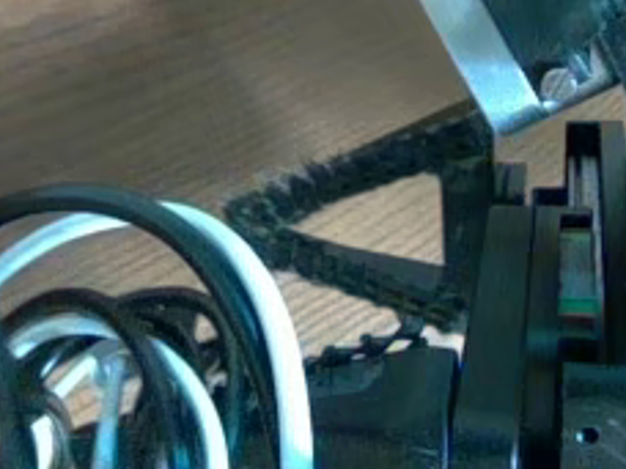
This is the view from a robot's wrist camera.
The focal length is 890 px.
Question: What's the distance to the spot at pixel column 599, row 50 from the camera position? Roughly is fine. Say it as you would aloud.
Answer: five inches

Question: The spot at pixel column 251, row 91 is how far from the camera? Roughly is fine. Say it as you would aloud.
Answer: twelve inches

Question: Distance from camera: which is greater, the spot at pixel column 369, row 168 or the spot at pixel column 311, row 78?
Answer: the spot at pixel column 311, row 78

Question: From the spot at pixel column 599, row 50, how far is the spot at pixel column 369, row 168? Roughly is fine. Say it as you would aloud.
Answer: four inches

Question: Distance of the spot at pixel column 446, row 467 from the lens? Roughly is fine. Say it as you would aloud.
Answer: five inches

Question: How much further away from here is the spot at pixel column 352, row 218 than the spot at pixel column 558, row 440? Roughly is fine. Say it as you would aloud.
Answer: eight inches

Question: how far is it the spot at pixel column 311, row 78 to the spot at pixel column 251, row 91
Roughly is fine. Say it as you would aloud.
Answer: one inch

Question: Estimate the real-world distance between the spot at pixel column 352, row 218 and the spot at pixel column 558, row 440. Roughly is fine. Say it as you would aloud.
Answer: eight inches

